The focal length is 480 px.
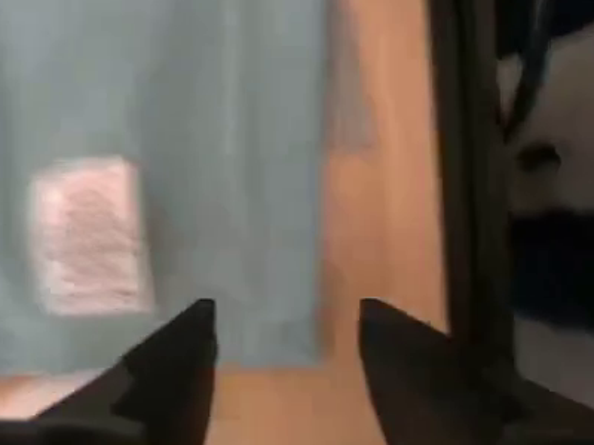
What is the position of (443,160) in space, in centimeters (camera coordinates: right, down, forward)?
(4.2, -1.8, 14.7)

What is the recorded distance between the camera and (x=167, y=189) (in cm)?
13.1

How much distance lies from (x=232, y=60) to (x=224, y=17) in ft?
0.041

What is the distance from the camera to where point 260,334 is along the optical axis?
0.134 m

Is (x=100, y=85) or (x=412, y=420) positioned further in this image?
(x=100, y=85)

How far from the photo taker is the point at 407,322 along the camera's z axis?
9.3 cm

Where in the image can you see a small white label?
(86, 235)

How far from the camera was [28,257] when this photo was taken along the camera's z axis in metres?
0.121

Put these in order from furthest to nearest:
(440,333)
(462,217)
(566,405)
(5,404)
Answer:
(462,217)
(5,404)
(440,333)
(566,405)

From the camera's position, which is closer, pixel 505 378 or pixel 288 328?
pixel 505 378

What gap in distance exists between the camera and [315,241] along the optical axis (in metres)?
0.138

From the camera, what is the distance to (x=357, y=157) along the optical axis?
0.141 meters

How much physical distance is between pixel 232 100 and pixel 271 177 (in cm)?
2.4

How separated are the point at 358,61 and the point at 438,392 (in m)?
0.100

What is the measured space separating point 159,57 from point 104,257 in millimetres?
58

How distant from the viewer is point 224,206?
5.27 inches

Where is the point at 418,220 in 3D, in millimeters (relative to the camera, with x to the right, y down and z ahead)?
(35, -1, 144)

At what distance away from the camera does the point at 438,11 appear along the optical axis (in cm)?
14.8
